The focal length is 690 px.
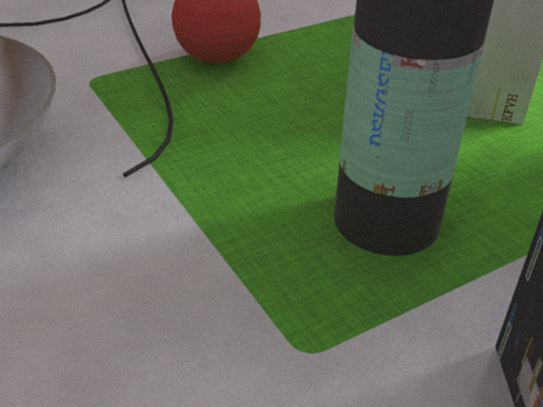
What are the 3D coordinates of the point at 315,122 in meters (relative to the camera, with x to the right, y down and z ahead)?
(0.030, -0.055, 0.470)

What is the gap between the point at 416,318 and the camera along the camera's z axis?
0.334 m

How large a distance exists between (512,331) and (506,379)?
23 millimetres

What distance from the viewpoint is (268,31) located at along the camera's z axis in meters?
0.581

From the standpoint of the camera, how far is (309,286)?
34.9 centimetres

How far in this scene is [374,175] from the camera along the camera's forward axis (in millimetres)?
340

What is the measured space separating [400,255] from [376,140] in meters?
0.073

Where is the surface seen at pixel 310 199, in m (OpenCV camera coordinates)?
(0.023, -0.002, 0.404)

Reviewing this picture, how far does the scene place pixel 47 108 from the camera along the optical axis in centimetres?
38.7

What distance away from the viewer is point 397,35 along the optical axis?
293 mm

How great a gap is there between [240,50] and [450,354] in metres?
0.287

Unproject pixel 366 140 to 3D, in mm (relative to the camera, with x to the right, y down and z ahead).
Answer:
(46, -30, 332)

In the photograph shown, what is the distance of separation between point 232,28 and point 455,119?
0.225m

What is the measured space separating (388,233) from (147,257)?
0.127m

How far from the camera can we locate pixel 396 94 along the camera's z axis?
30.9cm

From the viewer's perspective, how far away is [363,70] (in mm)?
315

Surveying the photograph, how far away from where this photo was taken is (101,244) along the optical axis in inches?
14.57
